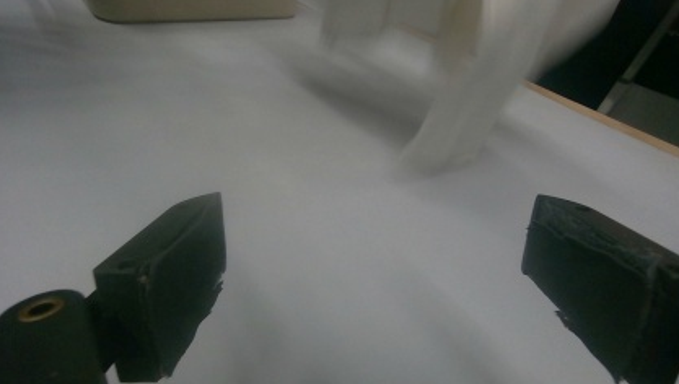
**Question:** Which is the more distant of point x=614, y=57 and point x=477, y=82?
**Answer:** Point x=614, y=57 lies farther out.

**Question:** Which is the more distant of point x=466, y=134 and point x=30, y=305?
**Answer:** Point x=466, y=134 lies farther out.

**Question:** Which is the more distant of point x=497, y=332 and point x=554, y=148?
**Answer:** Point x=554, y=148 lies farther out.

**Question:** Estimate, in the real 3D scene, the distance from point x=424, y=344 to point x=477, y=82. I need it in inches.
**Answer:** ~6 inches

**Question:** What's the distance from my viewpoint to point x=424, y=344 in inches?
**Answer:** Depth: 6 inches.

